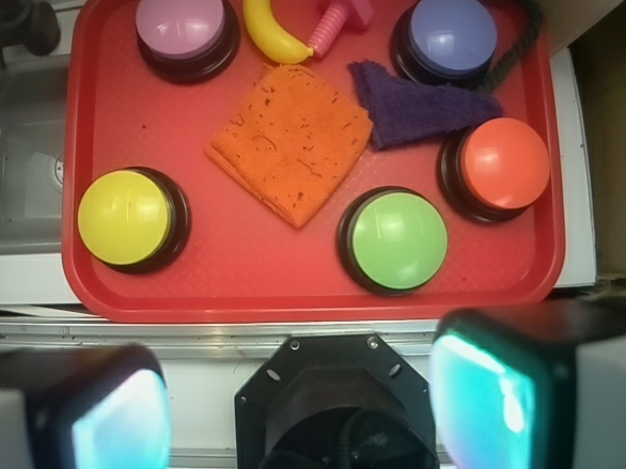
**What's the camera's distance to the orange button at (502,165)? Give it in centimetres.**
26.6 centimetres

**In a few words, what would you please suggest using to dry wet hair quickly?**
A hair dryer

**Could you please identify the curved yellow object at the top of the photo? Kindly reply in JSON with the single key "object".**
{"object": "toy banana"}

**Guess how far the yellow button at (127,219) is from the lens. Give it in centimetres.**
25.0 centimetres

**Tell me the distance between the camera and the red tray at (224,288). Give it in centimetres.**
28.4 centimetres

**Please report the distance between the lens and the small yellow toy banana at (269,25). Give it in centimetres.**
27.2 centimetres

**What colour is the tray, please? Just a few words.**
Bright red

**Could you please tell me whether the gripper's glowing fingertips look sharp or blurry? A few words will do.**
They look blurry

